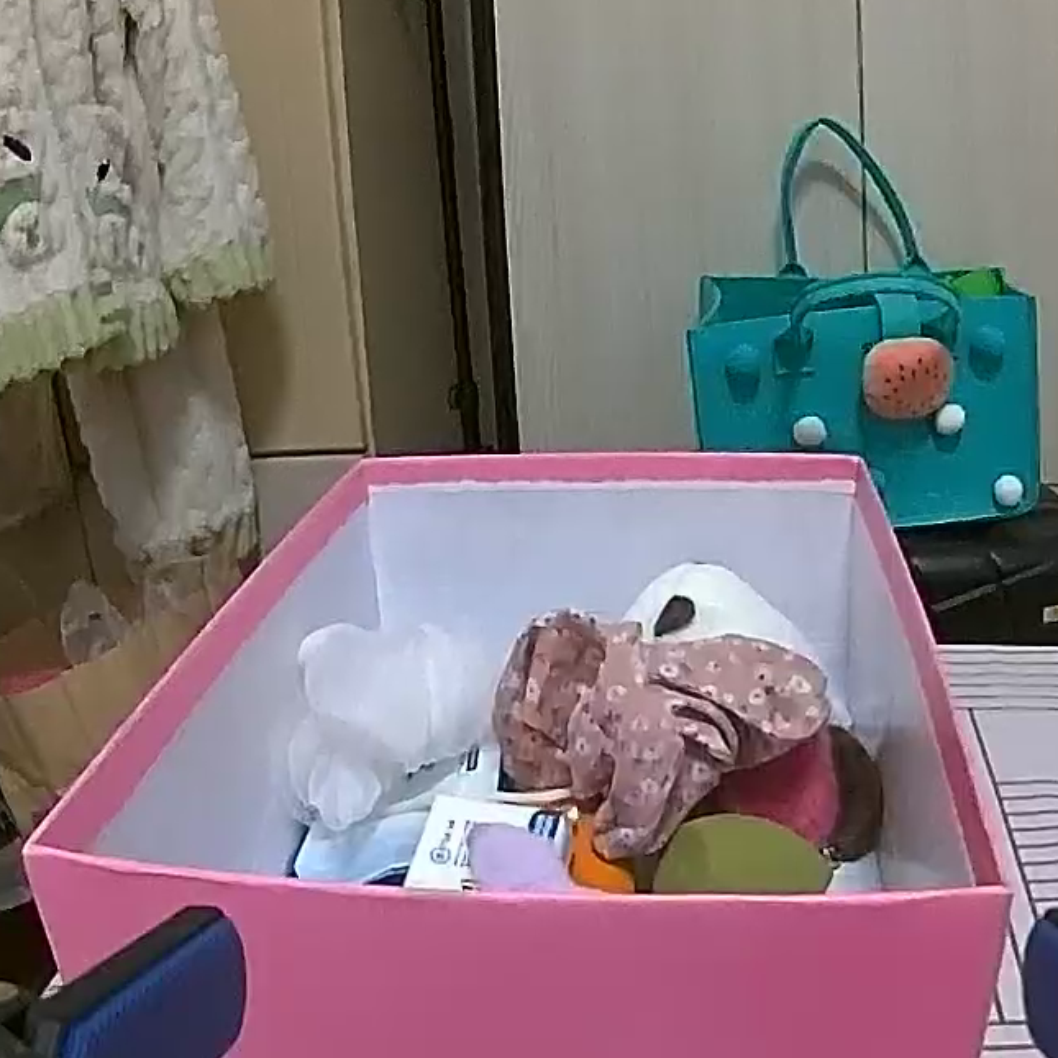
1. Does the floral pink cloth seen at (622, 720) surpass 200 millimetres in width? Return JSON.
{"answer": false}
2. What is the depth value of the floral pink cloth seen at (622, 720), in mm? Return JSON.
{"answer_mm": 341}
